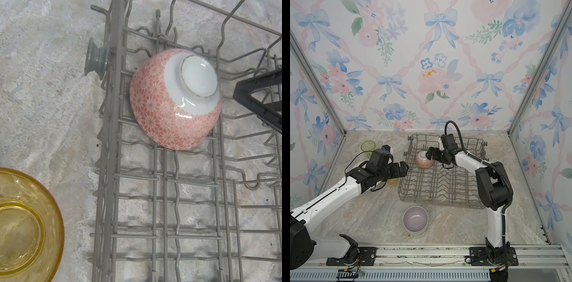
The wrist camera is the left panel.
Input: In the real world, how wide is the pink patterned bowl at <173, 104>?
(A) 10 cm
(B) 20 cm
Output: A
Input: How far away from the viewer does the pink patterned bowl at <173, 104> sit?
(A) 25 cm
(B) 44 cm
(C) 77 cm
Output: A
